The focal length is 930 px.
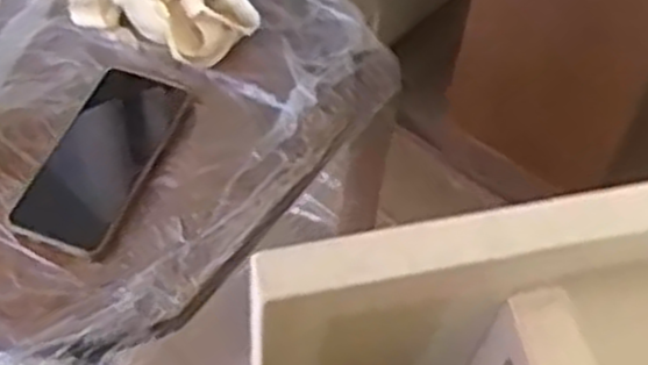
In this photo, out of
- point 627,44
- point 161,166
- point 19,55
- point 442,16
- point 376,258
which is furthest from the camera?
point 442,16

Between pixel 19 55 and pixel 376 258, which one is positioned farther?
pixel 19 55

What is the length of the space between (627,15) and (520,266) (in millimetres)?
775

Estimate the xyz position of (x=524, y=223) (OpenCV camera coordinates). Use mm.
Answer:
(77, 16, 359)

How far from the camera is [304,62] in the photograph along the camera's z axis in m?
0.76

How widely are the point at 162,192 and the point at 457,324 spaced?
1.117 feet

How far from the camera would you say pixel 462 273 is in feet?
1.16

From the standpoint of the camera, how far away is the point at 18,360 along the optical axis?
60.7 cm

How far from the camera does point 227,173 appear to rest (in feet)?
2.27

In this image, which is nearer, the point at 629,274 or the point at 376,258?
the point at 376,258

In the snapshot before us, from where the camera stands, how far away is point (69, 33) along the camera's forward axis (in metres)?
0.77

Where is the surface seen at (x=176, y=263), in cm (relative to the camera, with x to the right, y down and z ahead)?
(-10.4, 5.7, 64.9)

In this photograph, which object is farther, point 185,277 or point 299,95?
point 299,95

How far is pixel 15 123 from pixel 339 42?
0.867ft

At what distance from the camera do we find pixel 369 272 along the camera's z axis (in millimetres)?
343

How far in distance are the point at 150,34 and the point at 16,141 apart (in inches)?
5.45

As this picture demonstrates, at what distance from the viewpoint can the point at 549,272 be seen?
0.37m

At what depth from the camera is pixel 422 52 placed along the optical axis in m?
1.35

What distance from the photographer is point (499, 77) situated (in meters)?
1.15

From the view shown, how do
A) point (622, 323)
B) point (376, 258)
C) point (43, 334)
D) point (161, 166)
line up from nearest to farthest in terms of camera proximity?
point (376, 258), point (622, 323), point (43, 334), point (161, 166)

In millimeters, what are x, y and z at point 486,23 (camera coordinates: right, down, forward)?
(194, -189, 1127)

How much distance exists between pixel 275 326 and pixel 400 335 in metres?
0.07

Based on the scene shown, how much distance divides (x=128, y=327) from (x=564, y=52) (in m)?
0.69
